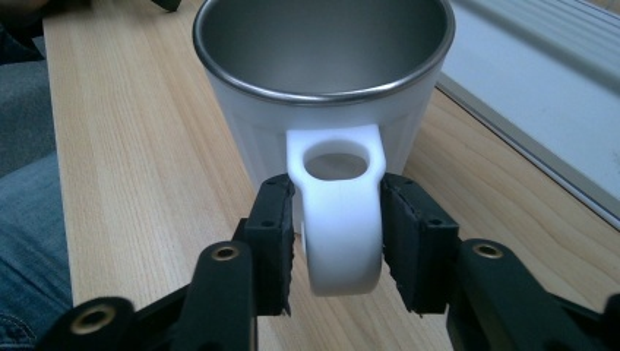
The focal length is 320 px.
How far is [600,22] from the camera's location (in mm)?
239

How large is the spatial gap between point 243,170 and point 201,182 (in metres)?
0.027

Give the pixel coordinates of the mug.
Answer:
[322,72]

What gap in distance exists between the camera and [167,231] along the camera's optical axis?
177 mm

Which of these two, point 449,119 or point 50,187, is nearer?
point 449,119

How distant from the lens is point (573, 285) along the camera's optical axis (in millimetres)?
151

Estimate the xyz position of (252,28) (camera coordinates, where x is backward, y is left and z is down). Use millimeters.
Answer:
(-135, 24, -62)

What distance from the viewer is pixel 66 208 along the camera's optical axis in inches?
7.40

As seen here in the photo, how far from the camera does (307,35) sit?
14.5 cm

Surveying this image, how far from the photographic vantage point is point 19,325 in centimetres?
24.0

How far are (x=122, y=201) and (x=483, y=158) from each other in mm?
221

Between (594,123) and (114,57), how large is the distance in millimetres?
354

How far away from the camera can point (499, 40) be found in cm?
23.7

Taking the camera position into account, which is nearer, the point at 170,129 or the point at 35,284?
the point at 170,129

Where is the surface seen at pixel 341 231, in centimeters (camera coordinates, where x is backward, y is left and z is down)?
(-7.0, -0.7, 1.2)

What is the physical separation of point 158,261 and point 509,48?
0.272m

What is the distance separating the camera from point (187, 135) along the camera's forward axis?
0.713 ft

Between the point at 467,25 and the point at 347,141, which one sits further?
the point at 467,25
